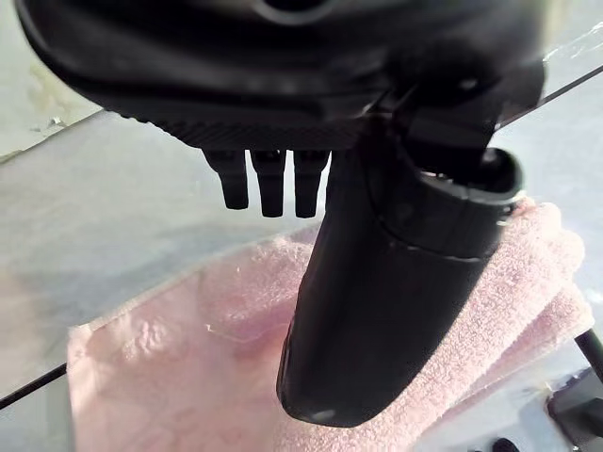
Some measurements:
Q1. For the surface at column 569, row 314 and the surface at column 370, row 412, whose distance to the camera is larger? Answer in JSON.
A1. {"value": "surface at column 569, row 314"}

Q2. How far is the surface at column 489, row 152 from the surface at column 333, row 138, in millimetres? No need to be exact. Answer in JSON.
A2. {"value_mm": 30}

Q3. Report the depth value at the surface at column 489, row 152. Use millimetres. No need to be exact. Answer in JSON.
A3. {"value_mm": 54}

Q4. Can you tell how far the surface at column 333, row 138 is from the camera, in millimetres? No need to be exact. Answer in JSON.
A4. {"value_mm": 62}

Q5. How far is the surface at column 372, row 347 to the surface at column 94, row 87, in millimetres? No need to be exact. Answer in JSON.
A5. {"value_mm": 75}

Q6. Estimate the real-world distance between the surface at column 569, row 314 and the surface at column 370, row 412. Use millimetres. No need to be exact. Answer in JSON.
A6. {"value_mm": 177}

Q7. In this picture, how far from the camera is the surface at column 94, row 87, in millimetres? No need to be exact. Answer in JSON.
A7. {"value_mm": 49}

